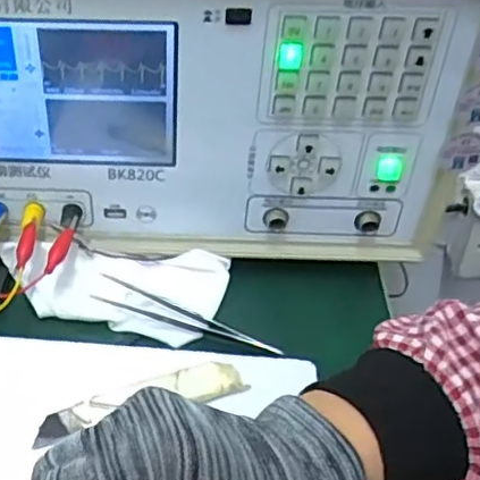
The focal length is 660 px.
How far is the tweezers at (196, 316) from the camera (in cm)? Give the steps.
Edges: (101, 276), (282, 356)
Actual span across the line of sight ≈ 12.2 cm
Span in the image = sqrt((282 - 101)^2 + (356 - 276)^2) = 198 px
Depth = focal length * actual span / span in the image = 660 * 12.2 / 198 = 40.7 cm
